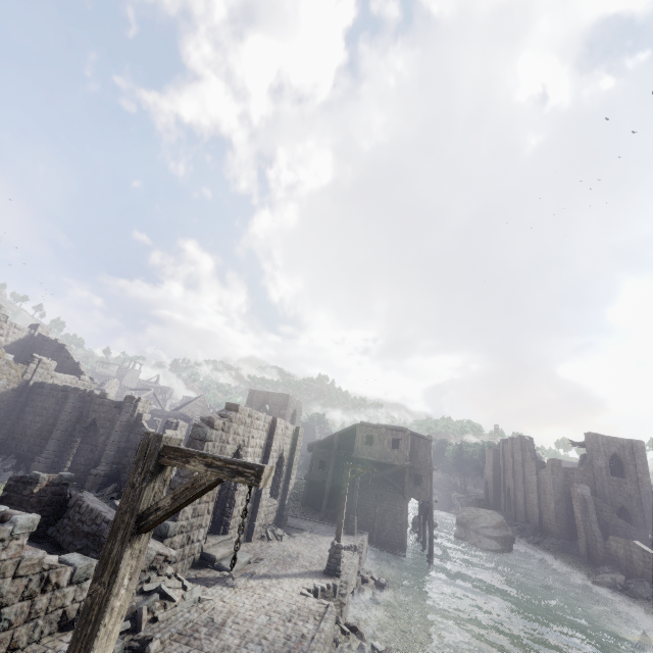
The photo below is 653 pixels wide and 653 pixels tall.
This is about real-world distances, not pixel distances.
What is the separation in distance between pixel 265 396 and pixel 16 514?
121 feet

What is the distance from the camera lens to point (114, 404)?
2284cm

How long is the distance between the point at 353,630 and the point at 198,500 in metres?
8.04

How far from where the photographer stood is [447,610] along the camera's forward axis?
18.7 meters

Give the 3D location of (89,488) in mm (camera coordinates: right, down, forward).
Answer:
(-14520, 9899, 19984)

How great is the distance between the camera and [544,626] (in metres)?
19.3

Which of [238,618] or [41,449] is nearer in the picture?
[238,618]

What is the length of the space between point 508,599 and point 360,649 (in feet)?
57.3

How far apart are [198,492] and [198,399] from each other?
160 feet

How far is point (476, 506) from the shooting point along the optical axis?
6412 cm

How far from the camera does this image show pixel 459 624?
17.0m

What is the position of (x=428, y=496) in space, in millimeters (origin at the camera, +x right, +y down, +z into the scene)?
(9163, 15333, 29469)

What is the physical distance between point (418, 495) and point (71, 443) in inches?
1092

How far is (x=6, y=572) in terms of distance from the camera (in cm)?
644

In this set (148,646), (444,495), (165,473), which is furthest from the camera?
(444,495)

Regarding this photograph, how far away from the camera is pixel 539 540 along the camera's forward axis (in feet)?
134

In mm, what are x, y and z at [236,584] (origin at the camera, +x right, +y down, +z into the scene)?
(-3312, 9450, 11977)

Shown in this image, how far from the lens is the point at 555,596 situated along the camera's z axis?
25281 mm

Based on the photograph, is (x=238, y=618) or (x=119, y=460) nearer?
(x=238, y=618)

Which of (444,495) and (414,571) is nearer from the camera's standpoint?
(414,571)

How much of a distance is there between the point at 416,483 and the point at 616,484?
82.0 ft

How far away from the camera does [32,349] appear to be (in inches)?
1289

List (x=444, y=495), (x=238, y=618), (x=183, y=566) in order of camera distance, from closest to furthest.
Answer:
(x=238, y=618) < (x=183, y=566) < (x=444, y=495)
